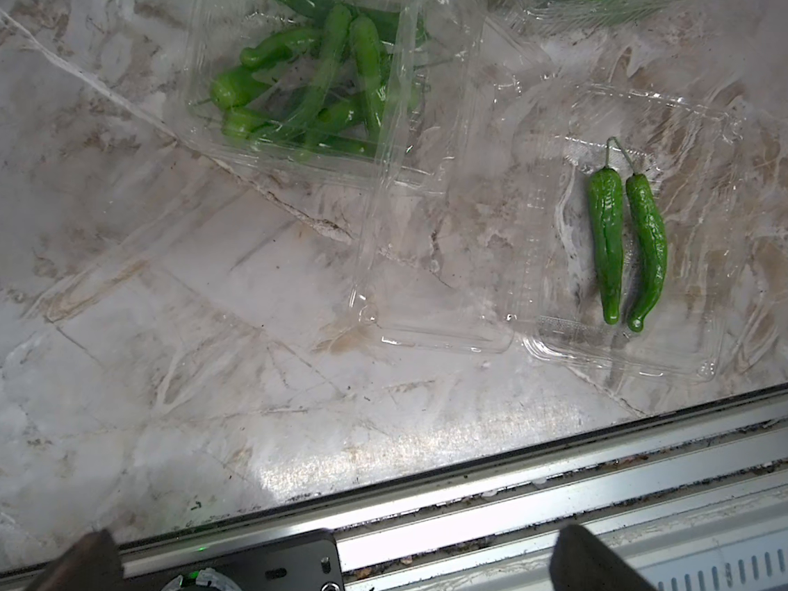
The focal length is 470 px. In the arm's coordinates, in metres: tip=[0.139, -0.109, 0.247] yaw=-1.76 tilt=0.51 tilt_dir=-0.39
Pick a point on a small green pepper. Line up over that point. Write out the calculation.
Small green pepper: at (288, 43)
Where the gripper would land: (302, 370)
Offset right in the image ≈ -0.010 m
Offset up in the image ≈ 0.202 m
Image right, in the arm's axes = (cos(yaw), sin(yaw)) = (cos(-1.76), sin(-1.76)) = (-0.188, -0.982)
Image up, in the arm's axes = (-sin(yaw), cos(yaw)) = (0.982, -0.188)
Move = offset right × image right + offset up × image up = -0.010 × (-0.188, -0.982) + 0.202 × (0.982, -0.188) = (0.200, -0.028) m
Goal = tip + move = (0.139, -0.109) + (0.200, -0.028) = (0.339, -0.137) m
Length of the move = √(0.200² + (-0.028)²) = 0.202 m
Already lined up (within 0.02 m)? 0.202 ≥ 0.02, so no
